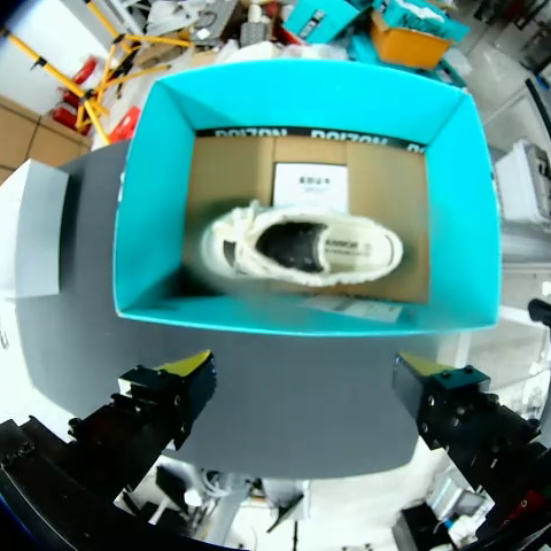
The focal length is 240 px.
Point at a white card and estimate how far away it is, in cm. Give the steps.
Location: (302, 184)
Edge pixels: (275, 185), (347, 189)
Span in the image = sqrt((347 - 275)**2 + (189 - 185)**2) = 72 px
Actual span ~ 10.8 cm
Depth = focal length * actual span / span in the image = 240 * 10.8 / 72 = 36.0 cm
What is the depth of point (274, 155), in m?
0.343
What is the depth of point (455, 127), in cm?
24.0
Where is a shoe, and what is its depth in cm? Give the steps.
Location: (310, 247)
Edge pixels: (298, 282), (306, 209)
Span in the image = sqrt((306 - 298)**2 + (282 - 209)**2) = 73 px
Actual span ~ 8.7 cm
Depth = focal length * actual span / span in the image = 240 * 8.7 / 73 = 28.6 cm
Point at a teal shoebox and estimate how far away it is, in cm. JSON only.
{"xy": [195, 102], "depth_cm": 25.1}
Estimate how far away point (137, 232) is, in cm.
22.4
